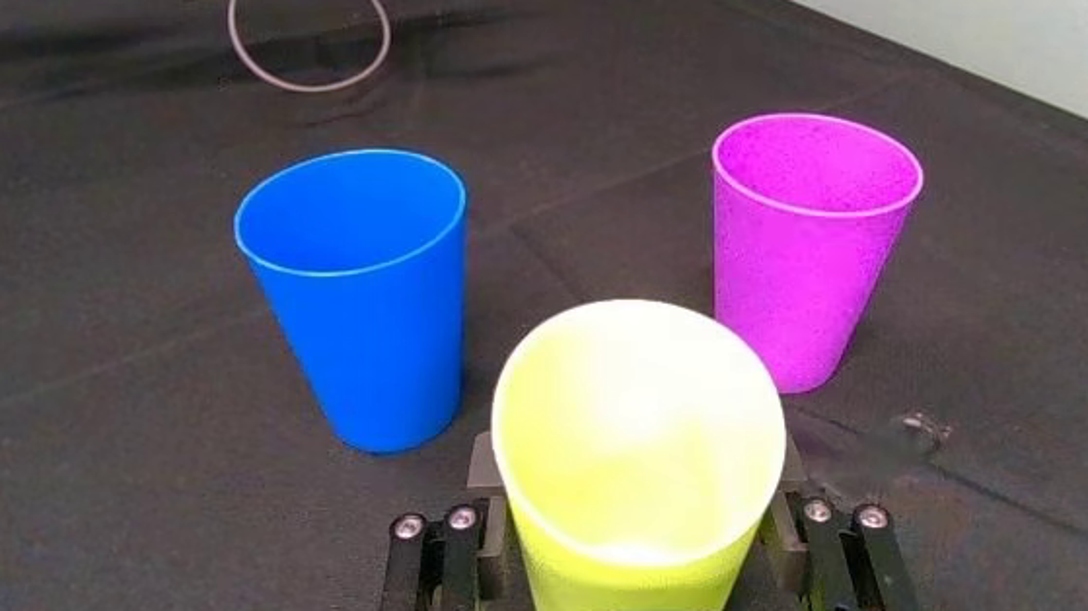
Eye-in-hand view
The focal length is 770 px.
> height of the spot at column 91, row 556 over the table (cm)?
0.0 cm
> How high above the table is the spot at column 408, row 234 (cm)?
5.4 cm
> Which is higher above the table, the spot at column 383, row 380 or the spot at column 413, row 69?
the spot at column 383, row 380
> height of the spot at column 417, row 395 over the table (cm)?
2.6 cm
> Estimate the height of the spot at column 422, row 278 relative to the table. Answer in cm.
7.1 cm
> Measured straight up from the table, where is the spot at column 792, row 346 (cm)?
2.6 cm
